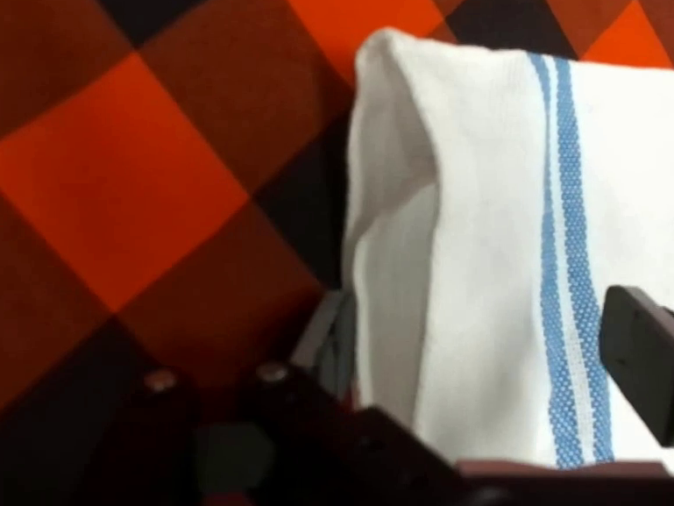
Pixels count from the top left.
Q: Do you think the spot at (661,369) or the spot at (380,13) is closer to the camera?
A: spot at (661,369)
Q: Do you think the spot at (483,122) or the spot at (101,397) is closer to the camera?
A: spot at (101,397)
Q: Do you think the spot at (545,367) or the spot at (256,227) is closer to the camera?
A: spot at (256,227)
